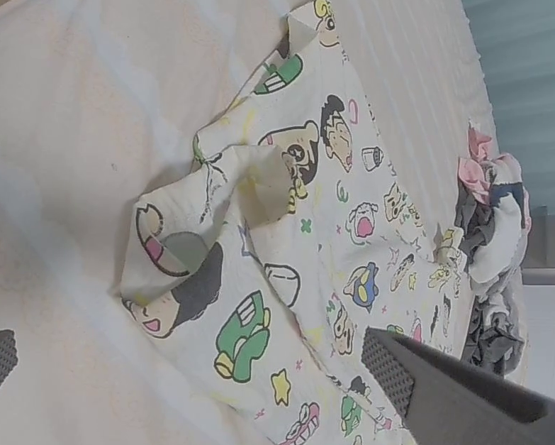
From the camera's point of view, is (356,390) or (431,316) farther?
(431,316)

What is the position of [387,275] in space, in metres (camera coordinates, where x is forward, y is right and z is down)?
(0.365, 0.106, 0.052)

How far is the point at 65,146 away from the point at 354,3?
35.7 cm

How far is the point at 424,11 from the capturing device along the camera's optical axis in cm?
62.4

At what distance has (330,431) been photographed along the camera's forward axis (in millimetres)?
288

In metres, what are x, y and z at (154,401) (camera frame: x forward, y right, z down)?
(0.160, -0.053, 0.085)

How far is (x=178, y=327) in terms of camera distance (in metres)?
0.146

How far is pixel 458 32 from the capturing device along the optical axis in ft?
2.933

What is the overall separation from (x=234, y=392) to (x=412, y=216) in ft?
1.056

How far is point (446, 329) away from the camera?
570 mm

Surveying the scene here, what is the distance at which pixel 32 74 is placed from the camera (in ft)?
0.403

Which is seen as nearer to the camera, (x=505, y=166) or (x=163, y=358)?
(x=163, y=358)

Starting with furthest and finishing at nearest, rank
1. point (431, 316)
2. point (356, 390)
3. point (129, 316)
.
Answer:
point (431, 316), point (356, 390), point (129, 316)

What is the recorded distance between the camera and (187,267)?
0.150m

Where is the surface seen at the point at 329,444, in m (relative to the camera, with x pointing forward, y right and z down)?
(0.292, 0.048, 0.182)

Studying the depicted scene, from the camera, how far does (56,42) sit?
13.1cm

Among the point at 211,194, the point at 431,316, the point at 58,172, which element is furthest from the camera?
the point at 431,316

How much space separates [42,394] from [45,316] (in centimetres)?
3.2

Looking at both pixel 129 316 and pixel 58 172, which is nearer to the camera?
pixel 58 172

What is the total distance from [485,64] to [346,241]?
1.566 m

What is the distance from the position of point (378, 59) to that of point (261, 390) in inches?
14.37

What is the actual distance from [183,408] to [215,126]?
14.7cm

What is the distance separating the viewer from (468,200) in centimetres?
68.3
